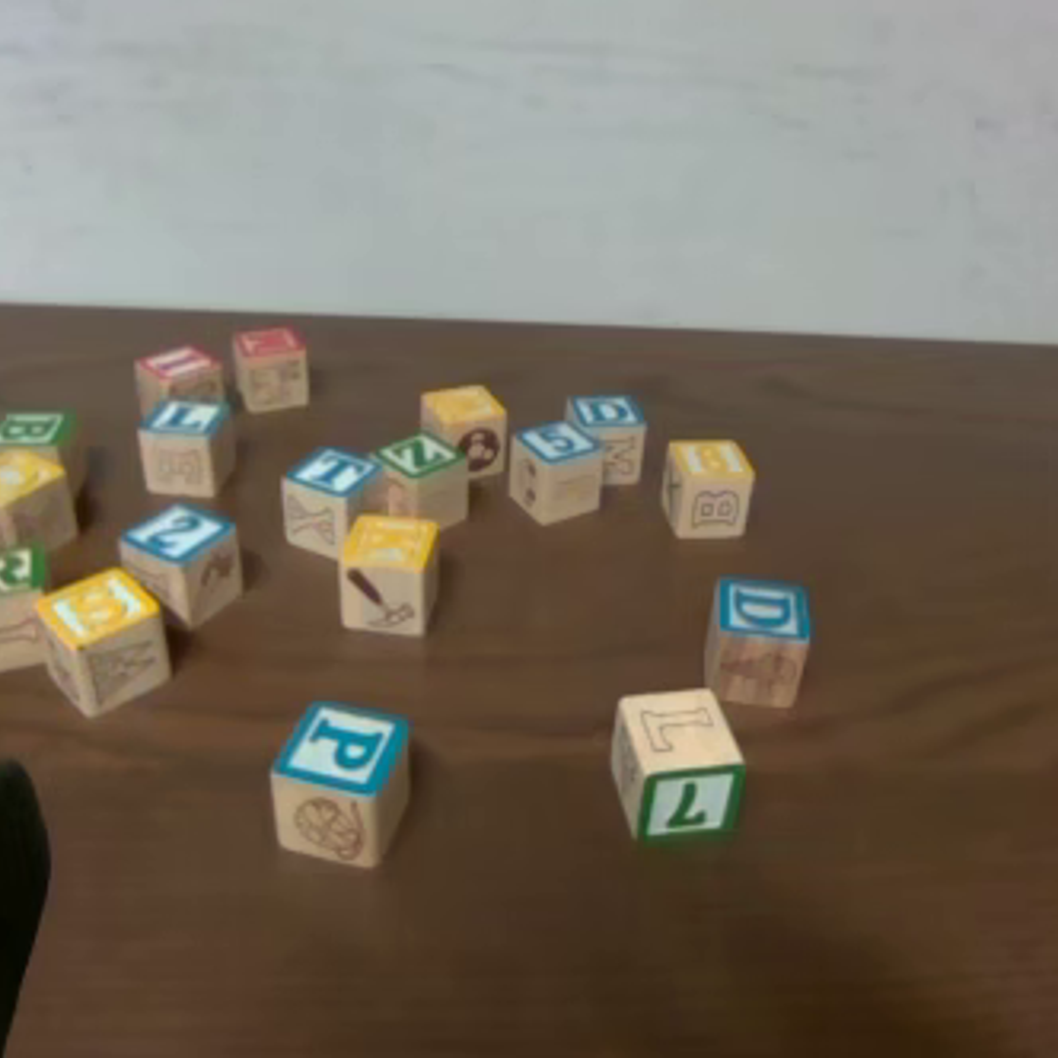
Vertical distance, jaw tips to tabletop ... 164 millimeters
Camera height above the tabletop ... 242 millimeters
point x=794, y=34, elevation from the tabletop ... 171 millimeters
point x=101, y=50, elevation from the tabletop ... 145 millimeters
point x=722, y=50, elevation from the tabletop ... 161 millimeters
